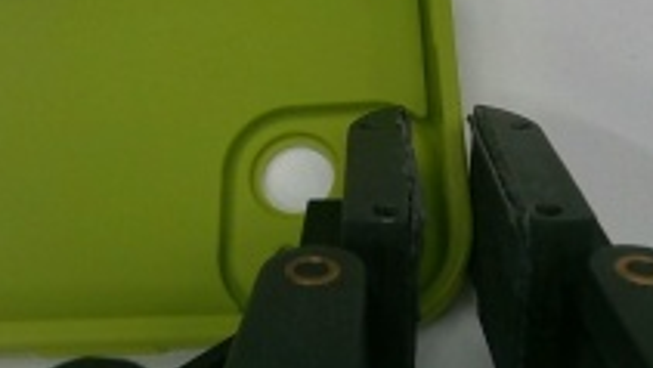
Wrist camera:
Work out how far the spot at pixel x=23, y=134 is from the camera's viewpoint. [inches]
About 4.8 inches.
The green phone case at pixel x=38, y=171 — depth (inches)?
About 4.7 inches.
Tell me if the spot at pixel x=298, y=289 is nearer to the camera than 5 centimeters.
no
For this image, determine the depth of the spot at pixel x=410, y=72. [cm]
The depth is 10.4 centimeters.
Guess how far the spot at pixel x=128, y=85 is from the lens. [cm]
The spot at pixel x=128, y=85 sits about 12.3 centimeters away.
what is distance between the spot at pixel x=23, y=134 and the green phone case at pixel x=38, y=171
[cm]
approx 0.8 centimeters
